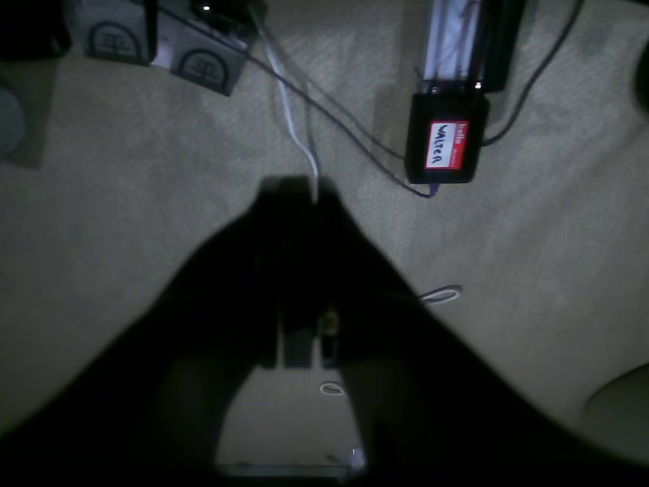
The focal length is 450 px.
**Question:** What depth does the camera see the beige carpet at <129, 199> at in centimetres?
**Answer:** I'd estimate 77.6cm.

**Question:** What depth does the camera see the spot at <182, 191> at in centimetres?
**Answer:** I'd estimate 76.9cm.

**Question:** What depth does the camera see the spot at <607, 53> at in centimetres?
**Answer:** I'd estimate 65.4cm.

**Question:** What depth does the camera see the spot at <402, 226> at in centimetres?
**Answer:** I'd estimate 84.7cm.

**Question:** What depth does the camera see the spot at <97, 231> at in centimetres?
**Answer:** I'd estimate 81.3cm.

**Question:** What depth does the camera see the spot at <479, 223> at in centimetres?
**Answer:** I'd estimate 84.2cm.

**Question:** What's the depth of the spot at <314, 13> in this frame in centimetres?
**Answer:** Estimated at 61.5cm.

